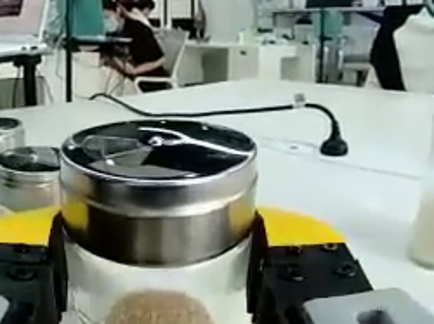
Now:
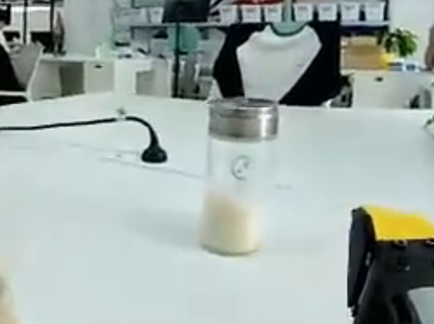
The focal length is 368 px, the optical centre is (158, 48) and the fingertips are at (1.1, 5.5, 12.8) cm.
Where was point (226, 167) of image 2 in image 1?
out of view
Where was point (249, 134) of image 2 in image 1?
out of view
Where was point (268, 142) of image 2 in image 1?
out of view
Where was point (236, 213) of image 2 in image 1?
out of view
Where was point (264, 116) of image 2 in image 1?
out of view
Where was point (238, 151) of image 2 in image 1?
out of view
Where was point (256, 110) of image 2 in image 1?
out of view
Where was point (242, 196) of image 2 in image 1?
out of view
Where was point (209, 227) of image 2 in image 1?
[421, 234]
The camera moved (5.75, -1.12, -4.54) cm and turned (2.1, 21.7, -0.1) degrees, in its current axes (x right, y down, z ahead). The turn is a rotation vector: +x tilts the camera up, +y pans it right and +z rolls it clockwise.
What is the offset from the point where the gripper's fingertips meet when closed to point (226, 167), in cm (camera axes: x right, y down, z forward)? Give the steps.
Match in image 1: out of view, so can't triangulate
Depth: about 25.3 cm
Right of the camera: about 4.9 cm
Down from the camera: about 8.6 cm
From the fingertips = (right, down, depth) - fingertips = (4.9, 8.6, 25.3) - (1.1, 5.5, 12.8) = (3.8, 3.1, 12.5) cm
Between the fingers? no
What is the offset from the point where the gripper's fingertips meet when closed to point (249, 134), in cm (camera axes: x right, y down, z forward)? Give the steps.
Match in image 1: out of view, so can't triangulate
Depth: about 24.7 cm
Right of the camera: about 6.3 cm
Down from the camera: about 6.0 cm
From the fingertips = (right, down, depth) - fingertips = (6.3, 6.0, 24.7) - (1.1, 5.5, 12.8) = (5.2, 0.5, 11.9) cm
Between the fingers? no
